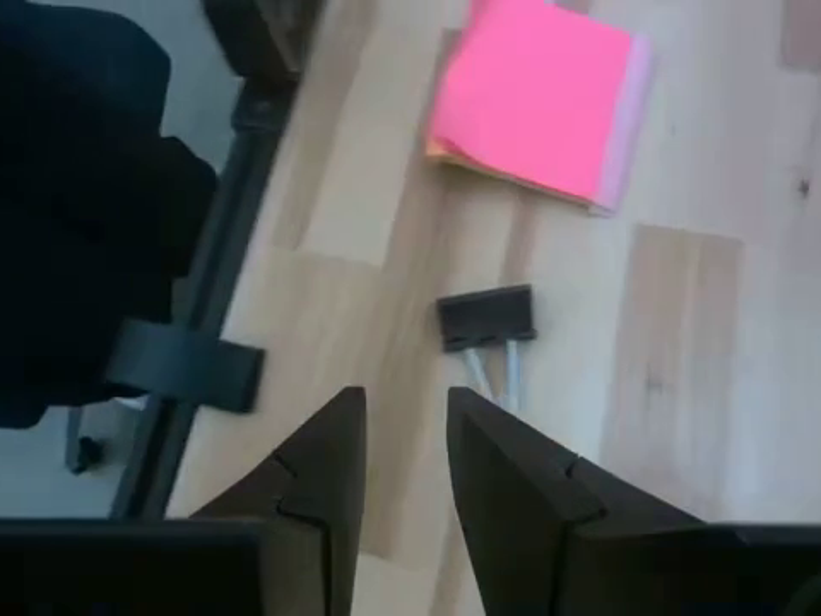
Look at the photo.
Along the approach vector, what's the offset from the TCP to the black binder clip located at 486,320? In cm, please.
8.5 cm
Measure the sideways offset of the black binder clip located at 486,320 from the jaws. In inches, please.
1.4 in right
